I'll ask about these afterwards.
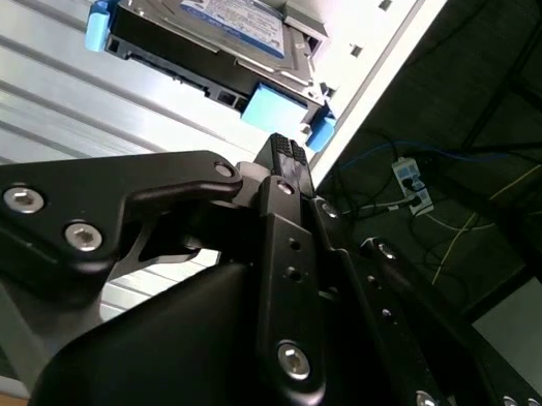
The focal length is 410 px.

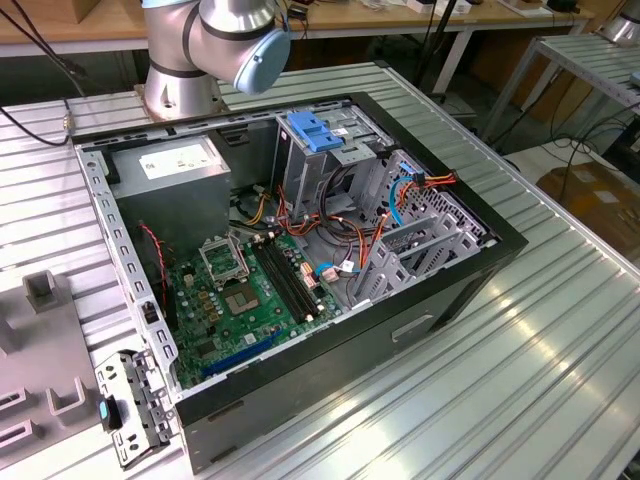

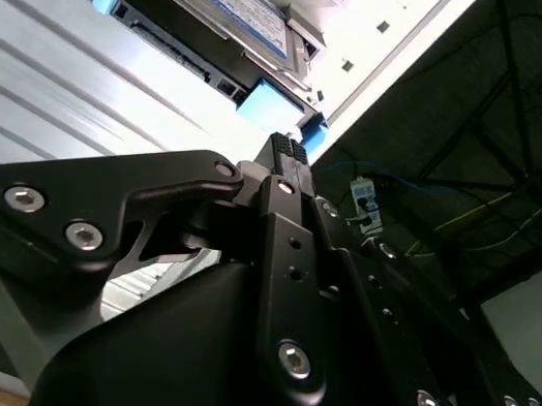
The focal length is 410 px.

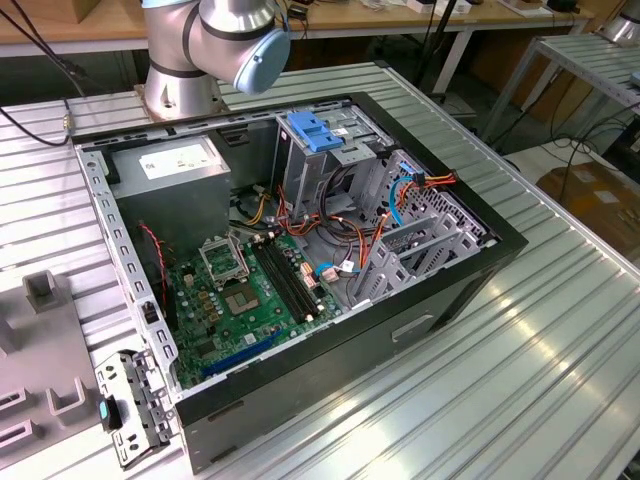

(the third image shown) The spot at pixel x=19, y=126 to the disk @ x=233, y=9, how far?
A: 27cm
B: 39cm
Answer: A
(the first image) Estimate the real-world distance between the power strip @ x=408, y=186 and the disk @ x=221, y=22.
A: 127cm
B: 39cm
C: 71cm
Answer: A
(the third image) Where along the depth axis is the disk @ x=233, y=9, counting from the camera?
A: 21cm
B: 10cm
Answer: A
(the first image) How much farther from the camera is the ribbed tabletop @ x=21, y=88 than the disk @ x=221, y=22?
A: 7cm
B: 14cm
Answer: B
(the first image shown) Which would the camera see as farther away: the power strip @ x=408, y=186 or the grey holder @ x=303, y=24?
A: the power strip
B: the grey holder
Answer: A
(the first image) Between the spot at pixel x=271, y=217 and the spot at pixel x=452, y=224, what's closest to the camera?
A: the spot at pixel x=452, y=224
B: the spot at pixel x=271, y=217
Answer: B
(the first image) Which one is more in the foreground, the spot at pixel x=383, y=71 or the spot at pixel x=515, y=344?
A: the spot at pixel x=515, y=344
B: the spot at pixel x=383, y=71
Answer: B
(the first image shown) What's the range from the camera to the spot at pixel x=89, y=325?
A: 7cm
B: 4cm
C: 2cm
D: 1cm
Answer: A
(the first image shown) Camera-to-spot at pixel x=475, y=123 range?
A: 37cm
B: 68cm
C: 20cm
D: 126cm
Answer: D
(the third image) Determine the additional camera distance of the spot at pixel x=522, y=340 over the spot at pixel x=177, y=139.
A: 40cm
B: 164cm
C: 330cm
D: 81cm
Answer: D
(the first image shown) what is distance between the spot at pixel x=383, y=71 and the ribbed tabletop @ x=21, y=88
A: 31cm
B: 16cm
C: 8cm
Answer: A
